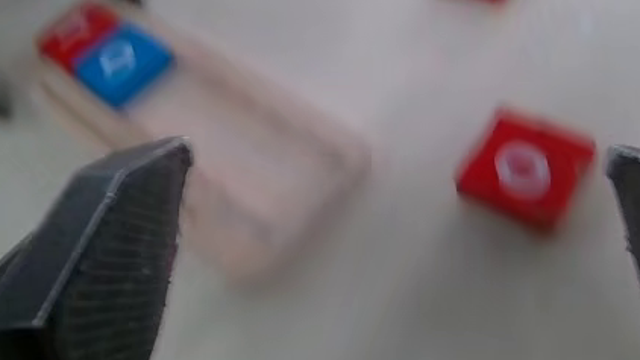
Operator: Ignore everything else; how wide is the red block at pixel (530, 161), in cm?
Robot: 2.8cm
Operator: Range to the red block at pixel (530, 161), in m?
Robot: 0.167m
